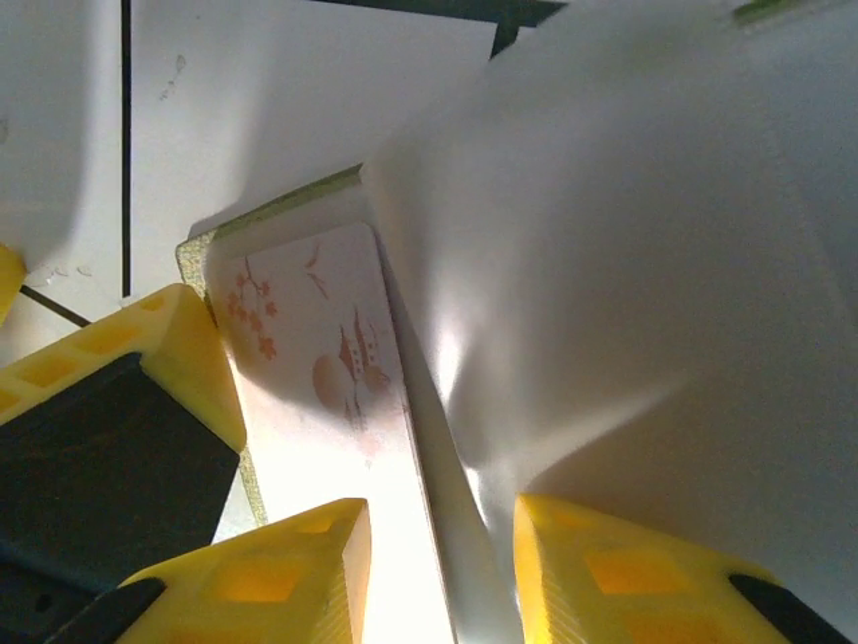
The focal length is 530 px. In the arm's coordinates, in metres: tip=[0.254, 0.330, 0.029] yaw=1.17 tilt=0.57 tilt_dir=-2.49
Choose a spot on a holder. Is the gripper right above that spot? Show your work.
Holder: pixel (270, 213)
Going straight down, the gripper lands at: (479, 483)
Error right in the image ~ -0.050 m
Error up in the image ~ 0.055 m
Image right, in the arm's axes = (cos(yaw), sin(yaw)) = (cos(1.17), sin(1.17)) = (0.390, 0.921)
Image up, in the arm's axes = (-sin(yaw), cos(yaw)) = (-0.921, 0.390)
Move = error right * image right + error up * image up = -0.050 * (0.390, 0.921) + 0.055 * (-0.921, 0.390) = (-0.070, -0.025) m
Goal = tip + move = (0.254, 0.330) + (-0.070, -0.025) = (0.184, 0.305) m
Length of the move = sqrt((-0.070)**2 + (-0.025)**2) = 0.074 m
Lined up (within 0.02 m)? 0.074 >= 0.02, so no
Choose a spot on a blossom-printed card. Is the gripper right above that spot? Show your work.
Blossom-printed card: pixel (323, 352)
Going straight down, the gripper lands at: (479, 483)
Error right in the image ~ -0.037 m
Error up in the image ~ 0.024 m
Image right, in the arm's axes = (cos(yaw), sin(yaw)) = (cos(1.17), sin(1.17)) = (0.390, 0.921)
Image up, in the arm's axes = (-sin(yaw), cos(yaw)) = (-0.921, 0.390)
Move = error right * image right + error up * image up = -0.037 * (0.390, 0.921) + 0.024 * (-0.921, 0.390) = (-0.037, -0.025) m
Goal = tip + move = (0.254, 0.330) + (-0.037, -0.025) = (0.217, 0.305) m
Length of the move = sqrt((-0.037)**2 + (-0.025)**2) = 0.045 m
Lined up (within 0.02 m)? 0.045 >= 0.02, so no
